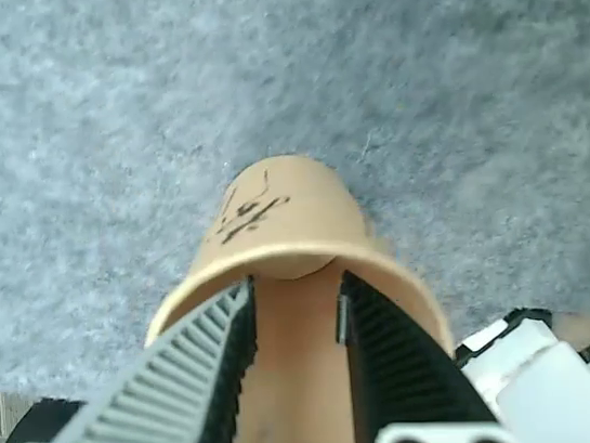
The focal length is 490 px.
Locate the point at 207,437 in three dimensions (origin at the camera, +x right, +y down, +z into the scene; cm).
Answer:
(-1.5, 3.6, 8.3)

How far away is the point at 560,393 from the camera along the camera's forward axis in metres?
0.191

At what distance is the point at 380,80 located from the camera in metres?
0.175

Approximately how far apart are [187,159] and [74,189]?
4.4 cm

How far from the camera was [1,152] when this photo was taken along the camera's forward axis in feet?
0.578

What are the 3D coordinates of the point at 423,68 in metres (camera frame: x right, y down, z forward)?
(0.046, -0.054, 0.175)

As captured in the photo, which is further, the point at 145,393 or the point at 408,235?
the point at 408,235

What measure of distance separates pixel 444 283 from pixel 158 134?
5.44 inches

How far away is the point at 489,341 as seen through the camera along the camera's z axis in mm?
226

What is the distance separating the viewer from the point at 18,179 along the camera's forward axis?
181mm

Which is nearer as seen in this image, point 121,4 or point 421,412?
point 421,412

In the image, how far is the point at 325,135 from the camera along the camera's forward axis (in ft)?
0.601

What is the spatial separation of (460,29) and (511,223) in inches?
3.37

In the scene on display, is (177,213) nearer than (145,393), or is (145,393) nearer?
(145,393)

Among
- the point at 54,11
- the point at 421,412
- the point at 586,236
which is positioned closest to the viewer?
the point at 421,412

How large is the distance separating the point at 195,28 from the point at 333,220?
85mm

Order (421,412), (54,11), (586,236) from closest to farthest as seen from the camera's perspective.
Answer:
(421,412) < (54,11) < (586,236)

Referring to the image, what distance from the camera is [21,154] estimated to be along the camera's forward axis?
0.177m

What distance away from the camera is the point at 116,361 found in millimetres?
225

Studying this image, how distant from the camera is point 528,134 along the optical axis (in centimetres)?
19.1

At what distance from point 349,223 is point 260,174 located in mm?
51

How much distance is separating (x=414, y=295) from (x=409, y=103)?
0.086 metres

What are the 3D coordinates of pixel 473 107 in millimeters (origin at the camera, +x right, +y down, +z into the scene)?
(66, -42, 183)
